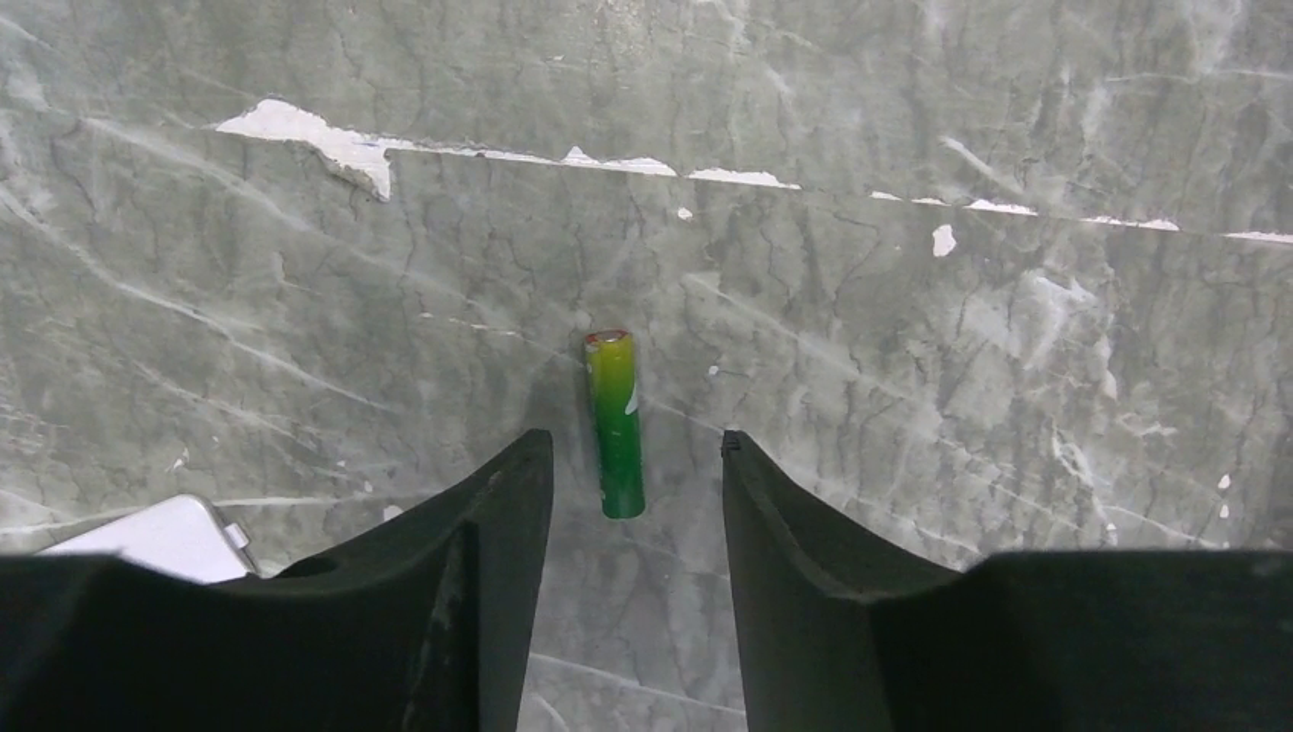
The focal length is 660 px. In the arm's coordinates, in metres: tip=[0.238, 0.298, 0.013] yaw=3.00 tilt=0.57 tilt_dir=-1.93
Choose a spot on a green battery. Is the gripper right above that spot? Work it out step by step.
Green battery: at (607, 343)
Where the gripper would land: (632, 445)
Gap right in the picture ≈ -0.005 m
Gap up in the picture ≈ 0.025 m
Picture right, in the arm's axes = (cos(yaw), sin(yaw)) = (cos(3.00), sin(3.00)) = (-0.990, 0.141)
Picture up, in the arm's axes = (-sin(yaw), cos(yaw)) = (-0.141, -0.990)
Move = gap right * picture right + gap up * picture up = -0.005 * (-0.990, 0.141) + 0.025 * (-0.141, -0.990) = (0.001, -0.025) m
Target = tip + move = (0.238, 0.298) + (0.001, -0.025) = (0.239, 0.273) m
Length of the move = sqrt(0.001^2 + (-0.025)^2) = 0.025 m
Lined up (within 0.02 m)? 0.025 >= 0.02, so no
